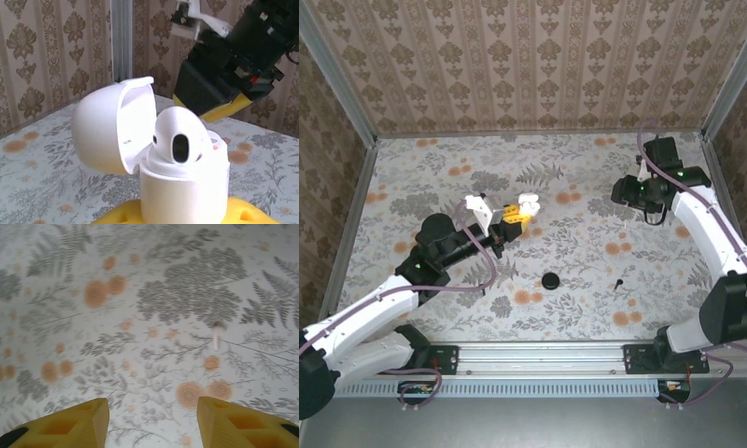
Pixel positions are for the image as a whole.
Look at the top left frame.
The charging case at (185, 194) is at a depth of 0.069 meters.
The scene depth at the surface at (28, 135) is 0.666 meters.
Of the surface at (6, 37) and the surface at (121, 144), nearest the camera position is the surface at (121, 144).
Measured from the camera, the closer of the surface at (245, 139) and the surface at (191, 207) is the surface at (191, 207).
The surface at (243, 223) appears at a camera distance of 0.074 meters.
The estimated depth of the surface at (76, 98) from the camera is 0.851 meters.
A straight line from the surface at (121, 144) to the charging case at (185, 194) would be 0.017 meters long.
